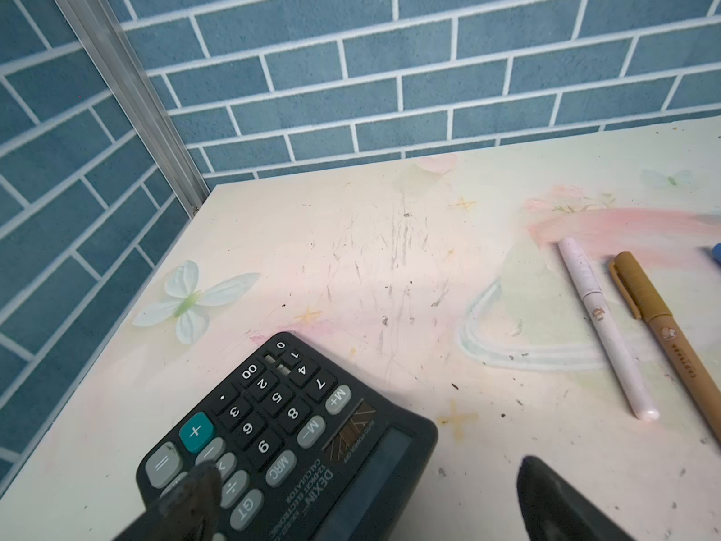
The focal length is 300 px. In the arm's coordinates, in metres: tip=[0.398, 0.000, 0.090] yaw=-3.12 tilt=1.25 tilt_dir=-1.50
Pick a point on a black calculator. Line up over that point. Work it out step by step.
Black calculator: pixel (282, 435)
Spot straight below the gripper: (379, 511)
Error right in the image ~ -0.054 m
Error up in the image ~ 0.038 m
Image right, in the arm's axes = (cos(yaw), sin(yaw)) = (cos(-3.12), sin(-3.12)) = (-1.000, -0.022)
Image up, in the arm's axes = (-sin(yaw), cos(yaw)) = (0.022, -1.000)
Move = error right * image right + error up * image up = -0.054 * (-1.000, -0.022) + 0.038 * (0.022, -1.000) = (0.055, -0.037) m
Target = tip + move = (0.398, 0.000) + (0.055, -0.037) = (0.453, -0.037) m
Distance to move = sqrt(0.055**2 + (-0.037)**2) = 0.066 m
Lined up before the move (within 0.02 m)? 0.066 >= 0.02, so no
